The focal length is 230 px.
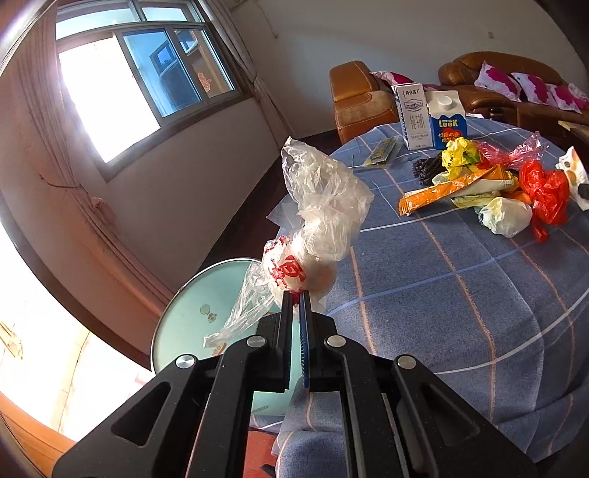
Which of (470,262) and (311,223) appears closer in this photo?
(311,223)

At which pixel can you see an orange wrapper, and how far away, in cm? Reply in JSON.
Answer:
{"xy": [452, 188], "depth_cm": 19.5}

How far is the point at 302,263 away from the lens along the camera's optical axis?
0.389 feet

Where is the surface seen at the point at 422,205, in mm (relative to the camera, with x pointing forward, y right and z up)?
(225, 143, 41)

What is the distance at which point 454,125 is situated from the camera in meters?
0.294

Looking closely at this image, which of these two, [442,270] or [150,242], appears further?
[150,242]

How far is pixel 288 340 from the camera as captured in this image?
0.085 m

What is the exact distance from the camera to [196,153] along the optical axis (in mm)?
1351

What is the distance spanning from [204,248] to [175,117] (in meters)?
0.940

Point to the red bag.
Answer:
[545,191]

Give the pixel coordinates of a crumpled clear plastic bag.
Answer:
[324,206]

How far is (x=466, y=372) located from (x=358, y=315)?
10.3 centimetres

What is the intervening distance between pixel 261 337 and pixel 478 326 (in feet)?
0.504

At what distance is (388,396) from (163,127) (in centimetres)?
159.5

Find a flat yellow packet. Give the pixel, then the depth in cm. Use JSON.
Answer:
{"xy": [383, 153], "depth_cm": 36.1}

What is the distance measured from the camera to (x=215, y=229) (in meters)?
1.476

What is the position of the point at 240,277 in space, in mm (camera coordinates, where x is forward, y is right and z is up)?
(344, -85, -56)

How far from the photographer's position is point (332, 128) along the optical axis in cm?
240.3

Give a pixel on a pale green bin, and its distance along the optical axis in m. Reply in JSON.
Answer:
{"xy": [191, 309], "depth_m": 0.334}

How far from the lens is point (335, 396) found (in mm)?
184

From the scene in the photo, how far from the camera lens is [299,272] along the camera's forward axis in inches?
4.61

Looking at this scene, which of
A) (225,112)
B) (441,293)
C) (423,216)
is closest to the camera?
(441,293)
